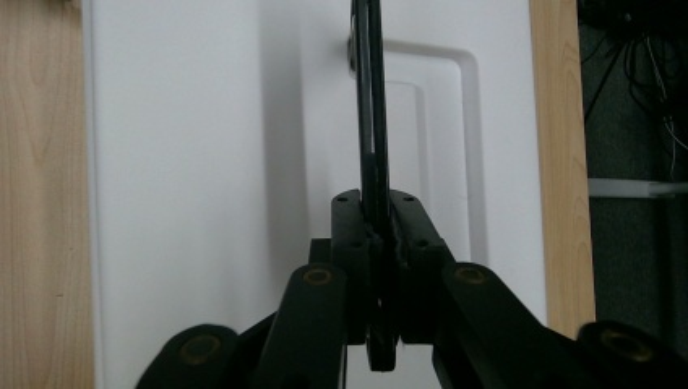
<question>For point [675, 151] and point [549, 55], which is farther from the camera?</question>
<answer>Looking at point [675, 151] and point [549, 55], the one further back is point [675, 151].</answer>
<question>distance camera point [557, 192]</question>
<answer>The depth of point [557, 192] is 35 cm.</answer>
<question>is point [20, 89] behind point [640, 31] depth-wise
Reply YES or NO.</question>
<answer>NO</answer>
